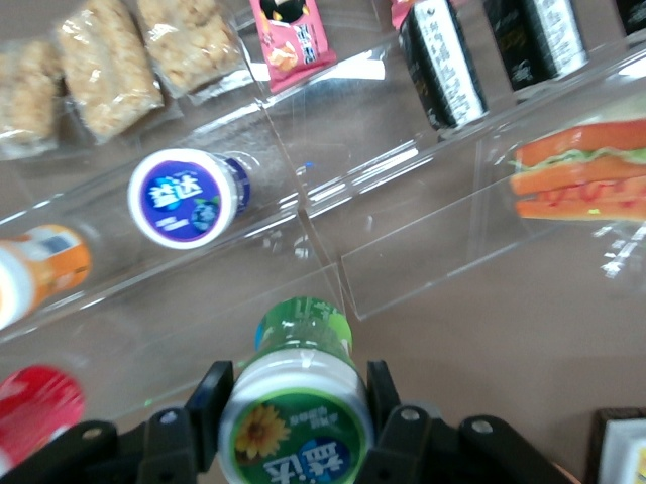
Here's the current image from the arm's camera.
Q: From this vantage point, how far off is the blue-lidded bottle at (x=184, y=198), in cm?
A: 21.0 cm
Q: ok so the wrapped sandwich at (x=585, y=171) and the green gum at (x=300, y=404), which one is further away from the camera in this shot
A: the wrapped sandwich
